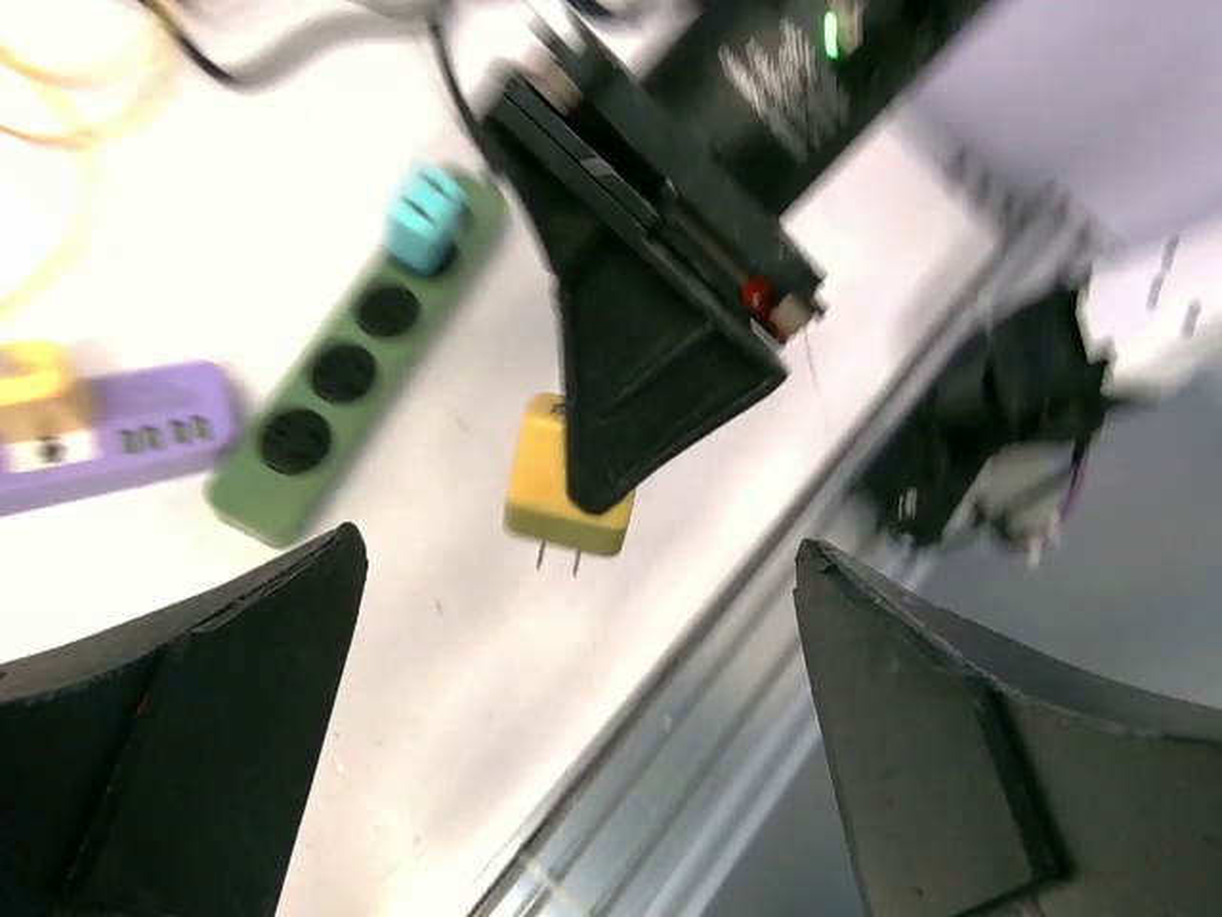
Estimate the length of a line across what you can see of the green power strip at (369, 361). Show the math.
Actual span ≈ 4.9 cm
Edges: (323, 328), (399, 383)
Span in pixels = √((399 − 323)² + (383 − 328)²) = 94 px
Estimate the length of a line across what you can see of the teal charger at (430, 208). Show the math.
Actual span ≈ 5.5 cm
Edges: (402, 266), (448, 174)
Span in pixels = √((448 − 402)² + (266 − 174)²) = 103 px
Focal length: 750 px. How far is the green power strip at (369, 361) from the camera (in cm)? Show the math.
Distance = focal length × actual span ÷ span in pixels = 750 × 4.9 ÷ 94 = 39.1 cm
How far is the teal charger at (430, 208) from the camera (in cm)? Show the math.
Distance = focal length × actual span ÷ span in pixels = 750 × 5.5 ÷ 103 = 40.0 cm
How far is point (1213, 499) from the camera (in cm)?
61.1
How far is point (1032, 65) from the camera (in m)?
0.613
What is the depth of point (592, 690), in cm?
41.5
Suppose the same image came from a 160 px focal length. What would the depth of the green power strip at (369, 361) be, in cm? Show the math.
Distance = focal length × actual span ÷ span in pixels = 160 × 4.9 ÷ 94 = 8.3 cm
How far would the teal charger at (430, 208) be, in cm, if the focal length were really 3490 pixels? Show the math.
Distance = focal length × actual span ÷ span in pixels = 3490 × 5.5 ÷ 103 = 186.4 cm
